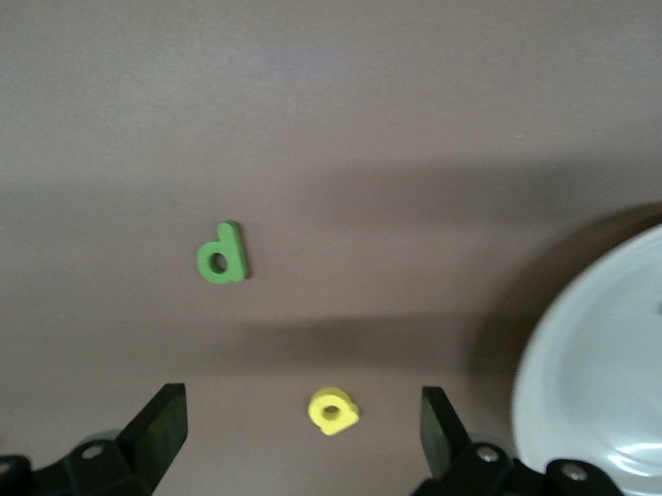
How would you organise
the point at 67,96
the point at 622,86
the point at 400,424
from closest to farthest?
the point at 622,86 < the point at 67,96 < the point at 400,424

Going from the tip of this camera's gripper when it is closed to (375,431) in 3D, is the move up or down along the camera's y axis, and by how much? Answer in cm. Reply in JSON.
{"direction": "down", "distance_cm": 5.0}

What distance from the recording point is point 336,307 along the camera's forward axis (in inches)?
8.70

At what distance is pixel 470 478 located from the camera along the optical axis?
0.095m

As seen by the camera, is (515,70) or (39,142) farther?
(39,142)

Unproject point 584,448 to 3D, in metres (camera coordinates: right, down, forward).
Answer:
(0.141, 0.112, 0.223)

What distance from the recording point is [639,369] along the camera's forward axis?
0.208 m

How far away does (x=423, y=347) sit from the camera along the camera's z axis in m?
0.222

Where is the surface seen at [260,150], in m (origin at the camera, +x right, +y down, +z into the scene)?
(-0.037, -0.050, 0.201)

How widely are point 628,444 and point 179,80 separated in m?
0.309

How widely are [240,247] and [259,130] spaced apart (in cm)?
6.1

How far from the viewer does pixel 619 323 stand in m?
0.201

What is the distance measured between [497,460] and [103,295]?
0.222m

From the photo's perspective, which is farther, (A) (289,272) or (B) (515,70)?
(A) (289,272)

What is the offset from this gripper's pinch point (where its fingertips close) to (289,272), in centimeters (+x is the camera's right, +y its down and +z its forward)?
(-1.3, -4.7, 5.4)

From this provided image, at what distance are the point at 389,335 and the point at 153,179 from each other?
152mm

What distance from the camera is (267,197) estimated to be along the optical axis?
20.7 cm

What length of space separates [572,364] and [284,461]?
0.590ft

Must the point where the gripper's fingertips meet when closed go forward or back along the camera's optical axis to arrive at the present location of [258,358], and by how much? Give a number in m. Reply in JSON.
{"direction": "forward", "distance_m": 0.071}

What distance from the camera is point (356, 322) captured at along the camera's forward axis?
0.730ft

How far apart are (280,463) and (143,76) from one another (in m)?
0.238

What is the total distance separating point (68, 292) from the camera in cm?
23.5

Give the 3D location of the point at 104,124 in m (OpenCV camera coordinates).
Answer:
(-0.118, -0.064, 0.204)

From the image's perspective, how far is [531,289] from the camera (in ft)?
0.677

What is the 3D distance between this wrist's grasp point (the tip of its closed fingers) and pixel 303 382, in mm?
76

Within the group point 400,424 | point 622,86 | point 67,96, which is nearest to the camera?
point 622,86

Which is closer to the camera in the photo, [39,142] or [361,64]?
[361,64]
